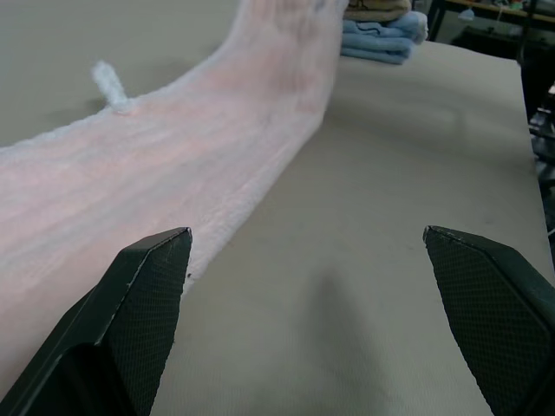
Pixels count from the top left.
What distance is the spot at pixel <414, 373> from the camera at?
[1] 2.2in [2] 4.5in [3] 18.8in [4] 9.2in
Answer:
2
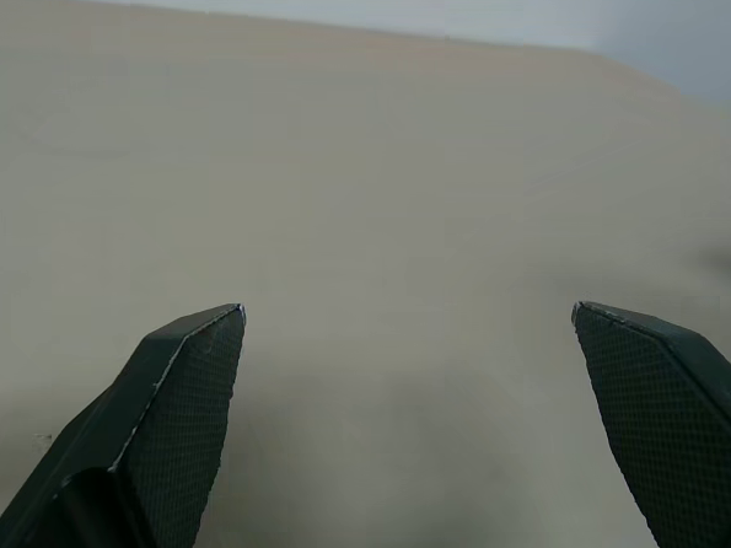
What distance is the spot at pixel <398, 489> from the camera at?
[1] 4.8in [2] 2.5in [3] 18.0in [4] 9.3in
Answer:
1
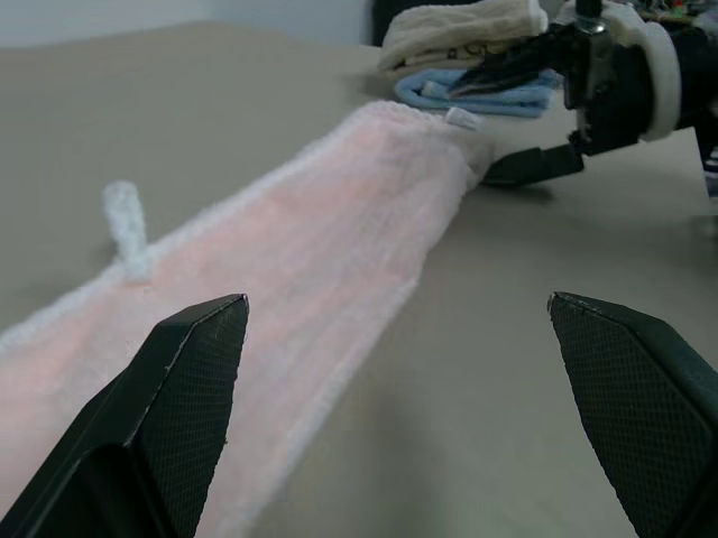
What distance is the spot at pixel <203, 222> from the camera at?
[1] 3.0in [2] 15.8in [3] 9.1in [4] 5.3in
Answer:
3
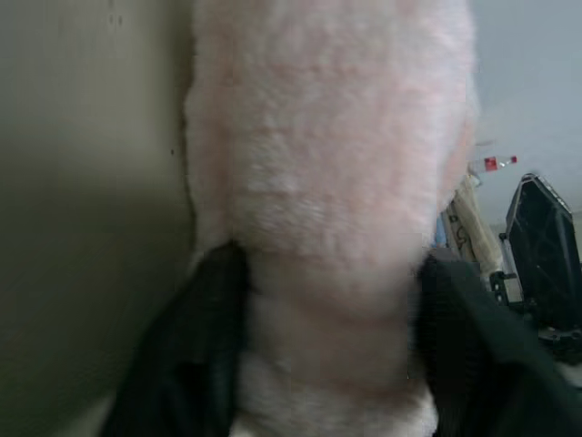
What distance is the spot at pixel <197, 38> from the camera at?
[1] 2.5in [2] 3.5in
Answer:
2
